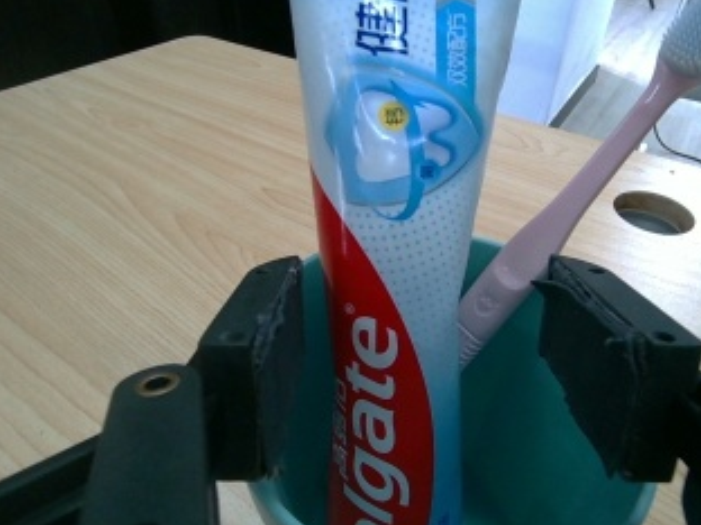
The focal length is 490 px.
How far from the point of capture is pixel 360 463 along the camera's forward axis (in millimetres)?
110

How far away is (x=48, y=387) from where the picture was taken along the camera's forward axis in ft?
0.726

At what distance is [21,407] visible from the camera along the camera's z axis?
0.214m

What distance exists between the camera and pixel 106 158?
37.4 cm

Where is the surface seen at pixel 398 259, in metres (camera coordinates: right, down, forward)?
(0.010, -0.001, 0.100)

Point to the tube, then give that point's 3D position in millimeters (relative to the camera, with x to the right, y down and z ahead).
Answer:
[401, 164], at (10, -20, 97)

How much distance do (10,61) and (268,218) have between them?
1.106 metres

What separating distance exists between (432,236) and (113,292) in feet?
0.718

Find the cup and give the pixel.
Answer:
(513, 443)

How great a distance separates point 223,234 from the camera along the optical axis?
0.301m

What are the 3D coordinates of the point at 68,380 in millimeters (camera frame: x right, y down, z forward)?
(-125, 52, 224)

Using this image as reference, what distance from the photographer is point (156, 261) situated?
0.930 feet

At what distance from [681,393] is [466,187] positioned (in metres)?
0.050

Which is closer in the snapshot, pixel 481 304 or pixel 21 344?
pixel 481 304

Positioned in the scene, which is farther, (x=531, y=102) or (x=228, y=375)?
(x=531, y=102)

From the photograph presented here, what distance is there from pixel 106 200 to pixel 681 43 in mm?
329

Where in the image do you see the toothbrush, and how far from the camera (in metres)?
(603, 153), 0.107 metres

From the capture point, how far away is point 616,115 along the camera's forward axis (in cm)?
173.0

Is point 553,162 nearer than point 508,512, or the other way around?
point 508,512

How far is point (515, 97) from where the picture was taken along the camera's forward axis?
59.14 inches
